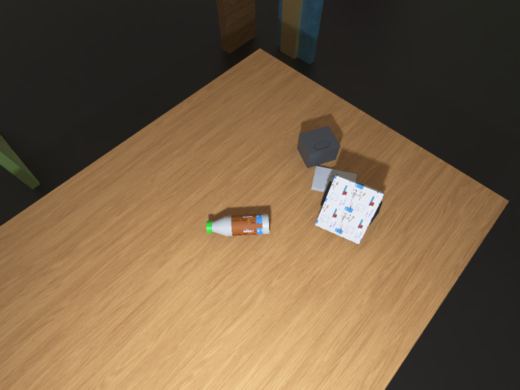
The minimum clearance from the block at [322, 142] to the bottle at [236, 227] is 19cm.
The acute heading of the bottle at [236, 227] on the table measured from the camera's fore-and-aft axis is 88°.
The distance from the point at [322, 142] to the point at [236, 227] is 33cm.
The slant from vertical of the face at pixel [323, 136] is 90°.
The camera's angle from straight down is 29°.
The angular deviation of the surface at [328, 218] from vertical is 35°.
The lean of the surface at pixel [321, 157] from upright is 0°.
